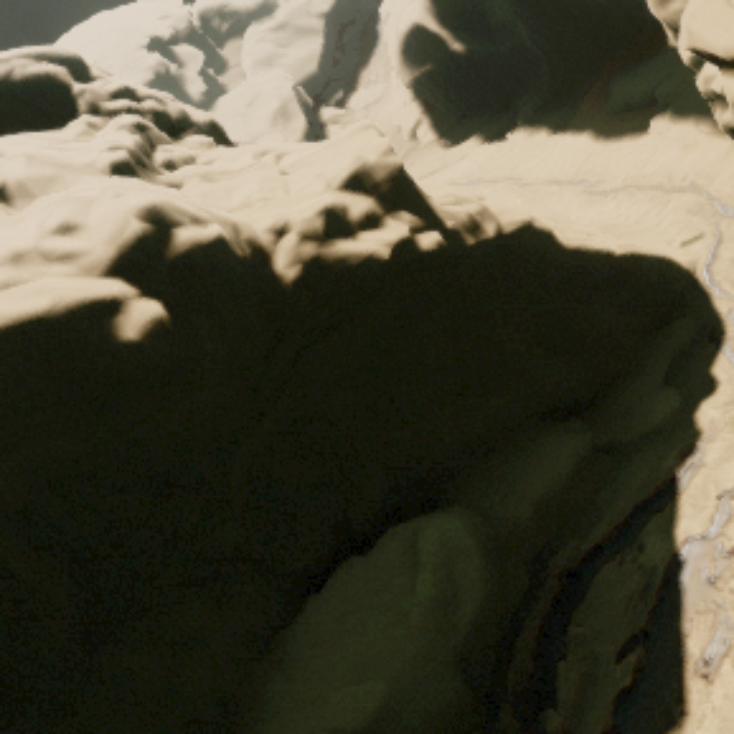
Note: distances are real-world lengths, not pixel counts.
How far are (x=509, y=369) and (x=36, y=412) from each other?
9062 millimetres

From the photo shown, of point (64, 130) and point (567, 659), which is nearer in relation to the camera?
point (567, 659)

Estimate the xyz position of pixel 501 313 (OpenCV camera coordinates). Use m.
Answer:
(2.64, -0.95, 15.90)

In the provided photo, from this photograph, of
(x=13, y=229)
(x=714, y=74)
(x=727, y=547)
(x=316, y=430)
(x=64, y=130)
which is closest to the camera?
(x=13, y=229)

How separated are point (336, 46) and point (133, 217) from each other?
1965 inches

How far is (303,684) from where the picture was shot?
39.9 ft

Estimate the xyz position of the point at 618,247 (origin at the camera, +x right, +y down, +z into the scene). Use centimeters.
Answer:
(534, -242, 1732)

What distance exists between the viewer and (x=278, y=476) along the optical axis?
15541 mm

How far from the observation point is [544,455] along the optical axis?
15.2 m

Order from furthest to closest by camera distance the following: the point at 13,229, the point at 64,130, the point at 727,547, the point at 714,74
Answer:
the point at 714,74 > the point at 64,130 > the point at 727,547 > the point at 13,229

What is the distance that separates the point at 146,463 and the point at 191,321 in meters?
2.45

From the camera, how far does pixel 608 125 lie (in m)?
30.1

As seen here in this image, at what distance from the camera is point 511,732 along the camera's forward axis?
38.6 ft

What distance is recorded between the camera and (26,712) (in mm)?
11187

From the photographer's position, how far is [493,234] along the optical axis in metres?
15.6

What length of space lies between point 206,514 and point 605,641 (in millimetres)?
6777

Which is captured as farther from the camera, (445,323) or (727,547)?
(445,323)

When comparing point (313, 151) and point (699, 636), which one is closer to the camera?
point (699, 636)

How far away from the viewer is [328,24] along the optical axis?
5675 cm

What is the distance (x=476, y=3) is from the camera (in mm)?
38856

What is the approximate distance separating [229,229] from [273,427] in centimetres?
381

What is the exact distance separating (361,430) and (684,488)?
5944 millimetres

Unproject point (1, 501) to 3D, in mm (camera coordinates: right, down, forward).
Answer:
(-4929, 1880, 11023)
